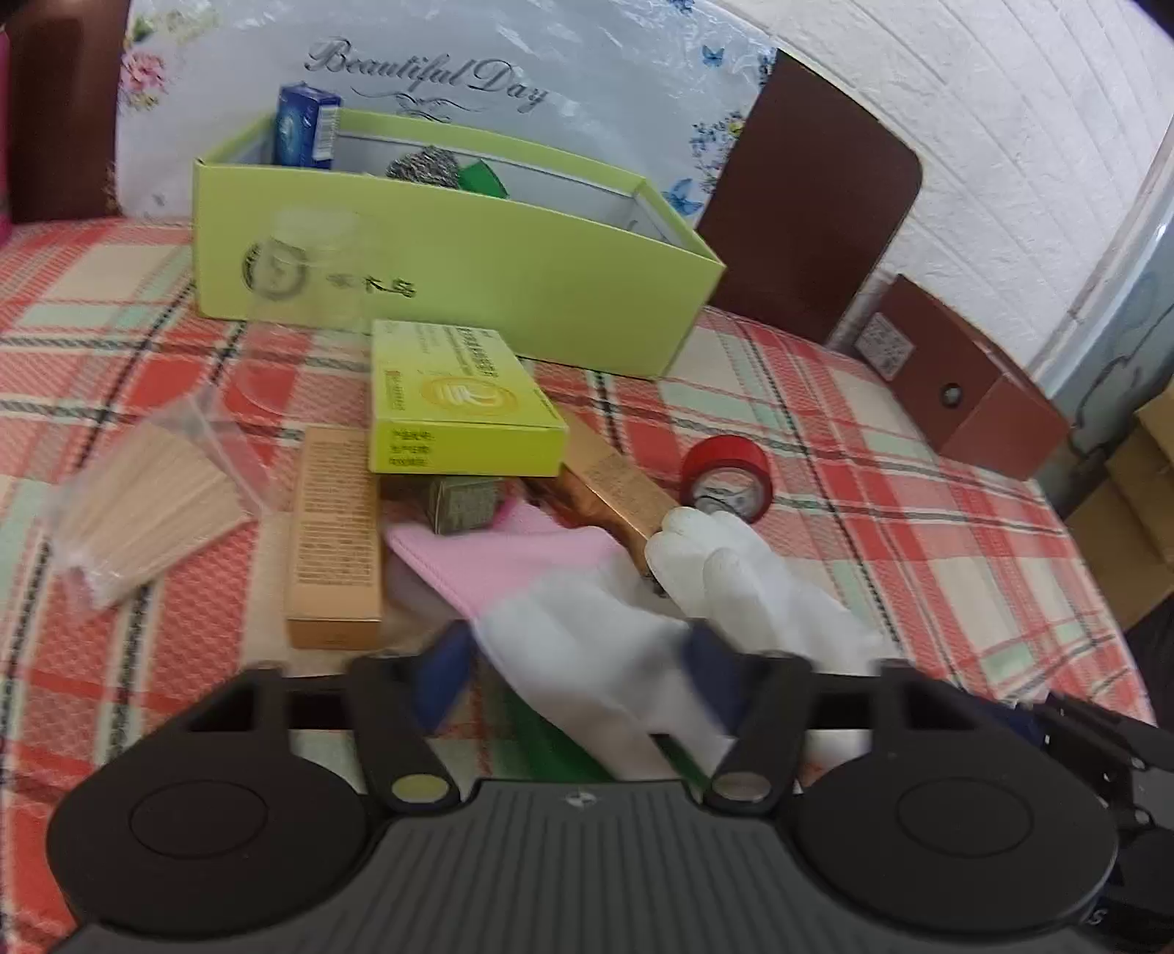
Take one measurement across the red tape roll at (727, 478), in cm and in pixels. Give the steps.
True span ≈ 4.6 cm
Edge pixels: (682, 463), (773, 487)
Span in the image = sqrt((773 - 682)^2 + (487 - 463)^2) = 94 px
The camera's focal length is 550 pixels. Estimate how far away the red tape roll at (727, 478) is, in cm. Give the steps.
Distance = focal length * true span / span in the image = 550 * 4.6 / 94 = 26.9 cm
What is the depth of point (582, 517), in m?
0.231
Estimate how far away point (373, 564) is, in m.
0.166
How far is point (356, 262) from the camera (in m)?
0.233
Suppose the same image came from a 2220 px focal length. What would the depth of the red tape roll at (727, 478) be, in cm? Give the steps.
Distance = focal length * true span / span in the image = 2220 * 4.6 / 94 = 108.6 cm
